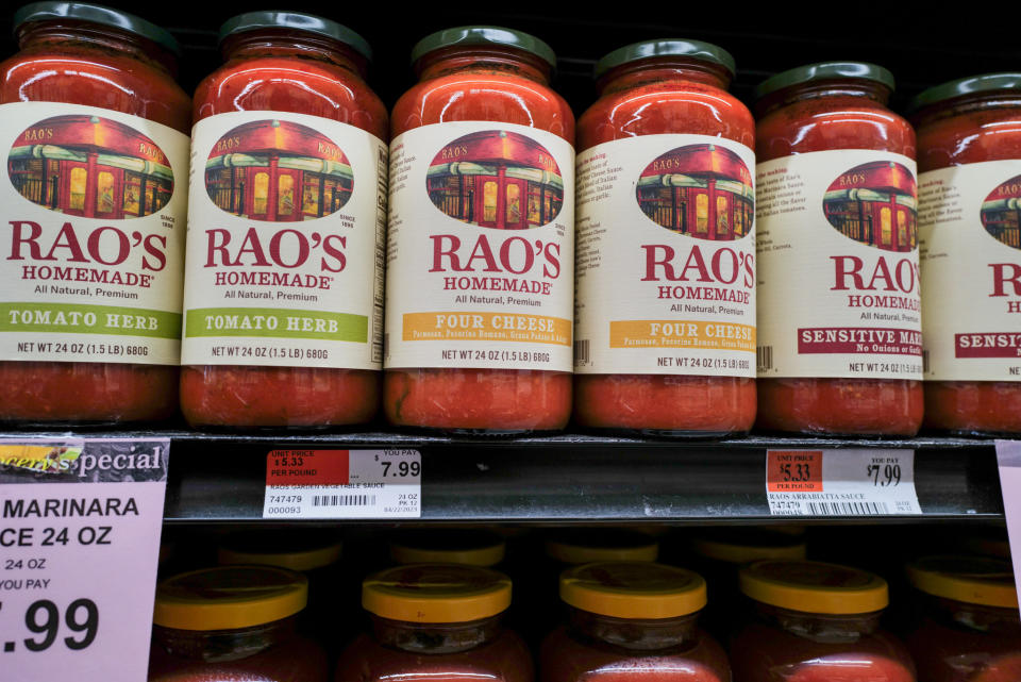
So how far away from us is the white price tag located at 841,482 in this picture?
31.9 cm
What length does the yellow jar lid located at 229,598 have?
6.8 cm
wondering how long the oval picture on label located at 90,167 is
6.9 cm
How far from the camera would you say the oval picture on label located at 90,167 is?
31.1 cm
